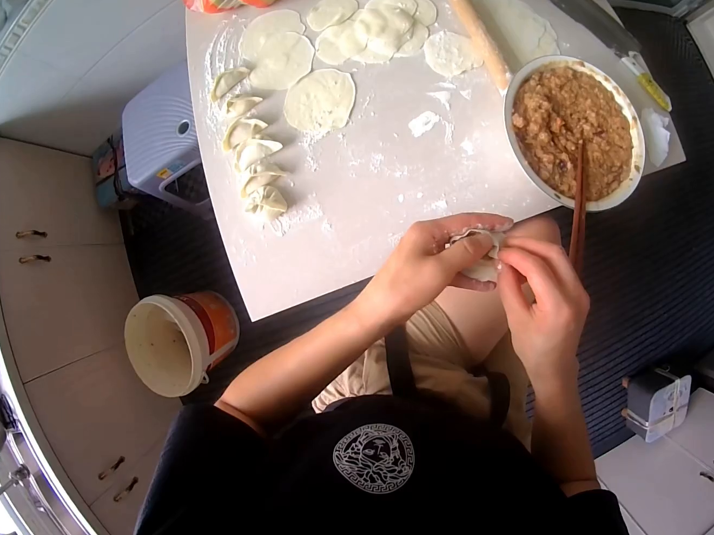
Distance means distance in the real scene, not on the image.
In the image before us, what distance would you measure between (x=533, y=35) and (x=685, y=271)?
4.401 feet

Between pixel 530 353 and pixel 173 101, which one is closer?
pixel 530 353

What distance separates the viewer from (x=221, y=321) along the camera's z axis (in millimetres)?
1033

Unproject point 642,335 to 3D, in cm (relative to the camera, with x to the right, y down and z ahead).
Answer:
(111.1, 27.9, 94.0)

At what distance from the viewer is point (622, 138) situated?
326mm

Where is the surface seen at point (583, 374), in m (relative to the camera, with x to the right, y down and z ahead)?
(0.822, 0.405, 0.977)

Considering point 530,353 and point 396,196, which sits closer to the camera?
point 530,353

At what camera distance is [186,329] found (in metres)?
0.83

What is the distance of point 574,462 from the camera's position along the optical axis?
25.5cm

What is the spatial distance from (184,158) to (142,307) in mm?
475

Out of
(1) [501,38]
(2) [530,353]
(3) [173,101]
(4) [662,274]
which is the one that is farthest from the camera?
(4) [662,274]

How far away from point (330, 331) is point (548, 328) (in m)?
0.18

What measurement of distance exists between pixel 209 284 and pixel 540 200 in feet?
4.03

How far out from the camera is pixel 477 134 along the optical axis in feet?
1.35

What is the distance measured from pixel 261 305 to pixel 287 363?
0.19 meters

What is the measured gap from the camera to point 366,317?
0.26 meters

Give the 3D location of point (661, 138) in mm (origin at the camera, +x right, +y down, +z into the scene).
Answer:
(476, -216, 335)

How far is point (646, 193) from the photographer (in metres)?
0.98

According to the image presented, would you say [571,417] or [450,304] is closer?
[571,417]

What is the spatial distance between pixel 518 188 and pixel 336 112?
10.81 inches

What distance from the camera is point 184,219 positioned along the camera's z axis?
3.875 ft

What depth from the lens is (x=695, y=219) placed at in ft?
3.06

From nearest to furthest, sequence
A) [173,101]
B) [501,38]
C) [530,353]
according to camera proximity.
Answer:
1. [530,353]
2. [501,38]
3. [173,101]
